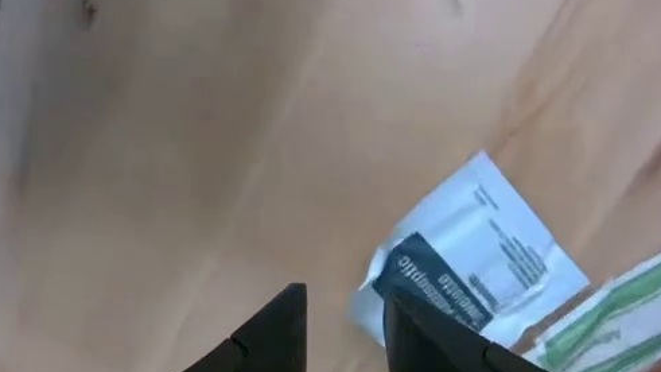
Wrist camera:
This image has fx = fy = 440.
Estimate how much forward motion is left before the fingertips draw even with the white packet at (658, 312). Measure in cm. 1.9
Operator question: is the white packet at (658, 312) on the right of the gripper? yes
